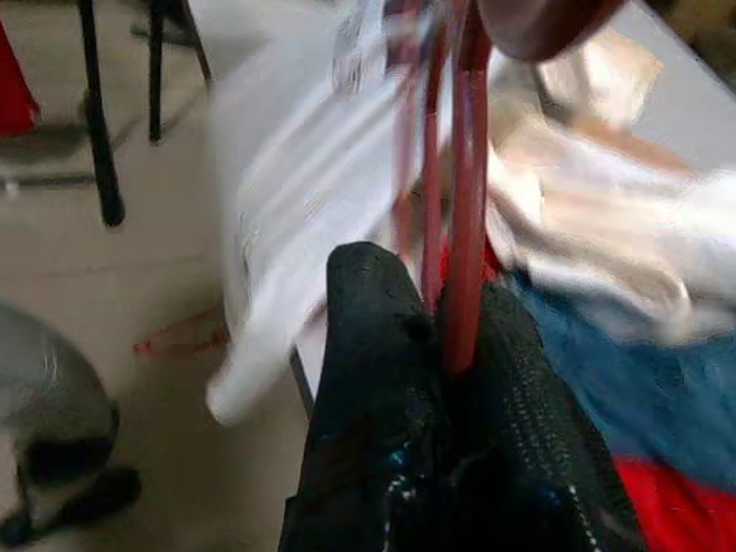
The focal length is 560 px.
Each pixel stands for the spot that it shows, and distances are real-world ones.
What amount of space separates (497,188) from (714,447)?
176 mm

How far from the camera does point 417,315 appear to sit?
0.242ft

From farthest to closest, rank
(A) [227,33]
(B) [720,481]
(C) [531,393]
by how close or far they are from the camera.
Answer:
(A) [227,33], (B) [720,481], (C) [531,393]

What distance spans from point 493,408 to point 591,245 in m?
0.31

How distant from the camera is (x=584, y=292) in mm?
323

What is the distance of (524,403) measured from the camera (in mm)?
62

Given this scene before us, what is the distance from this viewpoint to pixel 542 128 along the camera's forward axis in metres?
0.35

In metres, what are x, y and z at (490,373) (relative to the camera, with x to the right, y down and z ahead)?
(0.015, 0.012, 0.066)

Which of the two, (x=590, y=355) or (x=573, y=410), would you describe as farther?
(x=590, y=355)

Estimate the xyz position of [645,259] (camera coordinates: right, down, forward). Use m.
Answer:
(0.170, -0.010, 0.335)

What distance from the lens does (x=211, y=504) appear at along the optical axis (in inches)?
36.56

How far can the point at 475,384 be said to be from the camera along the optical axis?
0.07 m

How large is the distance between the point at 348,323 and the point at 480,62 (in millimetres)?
38

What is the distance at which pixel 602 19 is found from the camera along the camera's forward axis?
0.207ft

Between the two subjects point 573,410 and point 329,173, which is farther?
point 329,173

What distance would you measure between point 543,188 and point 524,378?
0.951 ft

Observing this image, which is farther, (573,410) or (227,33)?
(227,33)

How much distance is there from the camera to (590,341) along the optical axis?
10.93 inches

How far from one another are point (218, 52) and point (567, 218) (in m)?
0.30

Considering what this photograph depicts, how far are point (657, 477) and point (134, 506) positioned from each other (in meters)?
0.85

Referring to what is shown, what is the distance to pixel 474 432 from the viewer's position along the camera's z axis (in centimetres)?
6.3

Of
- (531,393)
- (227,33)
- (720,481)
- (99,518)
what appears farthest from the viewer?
(99,518)

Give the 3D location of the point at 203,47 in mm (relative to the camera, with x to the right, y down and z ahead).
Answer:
(-130, -180, 438)
